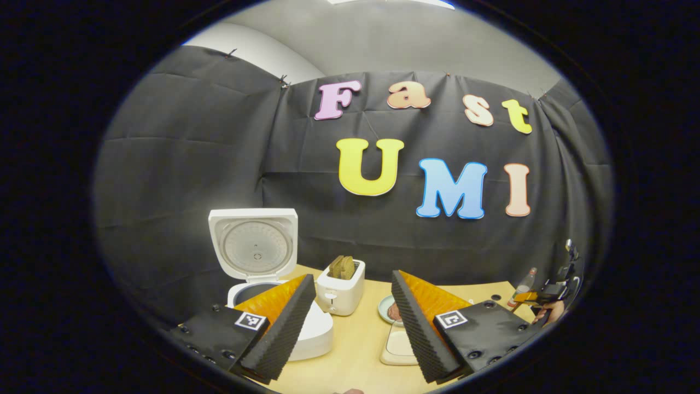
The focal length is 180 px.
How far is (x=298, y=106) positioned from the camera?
106.4cm

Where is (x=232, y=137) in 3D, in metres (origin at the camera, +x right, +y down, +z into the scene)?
(-0.719, -0.424, 0.819)

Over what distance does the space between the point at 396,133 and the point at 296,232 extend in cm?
74.4

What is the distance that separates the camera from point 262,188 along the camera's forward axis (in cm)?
110.4

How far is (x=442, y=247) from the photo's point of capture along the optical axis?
77.3 cm

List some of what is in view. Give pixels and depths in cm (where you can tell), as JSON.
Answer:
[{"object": "white toaster", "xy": [342, 279], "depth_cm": 57.7}, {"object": "white dish", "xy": [398, 347]}, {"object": "white rice cooker", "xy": [313, 336]}]

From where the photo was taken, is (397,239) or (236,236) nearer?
(236,236)

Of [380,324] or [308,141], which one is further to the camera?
[308,141]

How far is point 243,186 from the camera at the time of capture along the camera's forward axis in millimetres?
940

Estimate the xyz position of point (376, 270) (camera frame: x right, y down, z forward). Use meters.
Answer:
(0.143, 0.443, 0.882)

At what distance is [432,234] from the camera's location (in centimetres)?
79.0

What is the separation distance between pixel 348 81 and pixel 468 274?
1.554 meters

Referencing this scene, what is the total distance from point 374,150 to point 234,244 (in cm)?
80.2

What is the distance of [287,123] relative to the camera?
1.077 m

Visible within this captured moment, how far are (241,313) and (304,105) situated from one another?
1316 mm

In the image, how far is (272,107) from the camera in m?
1.070

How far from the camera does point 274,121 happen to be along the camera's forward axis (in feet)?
3.646

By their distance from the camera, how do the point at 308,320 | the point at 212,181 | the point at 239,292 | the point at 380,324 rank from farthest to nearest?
1. the point at 212,181
2. the point at 380,324
3. the point at 239,292
4. the point at 308,320
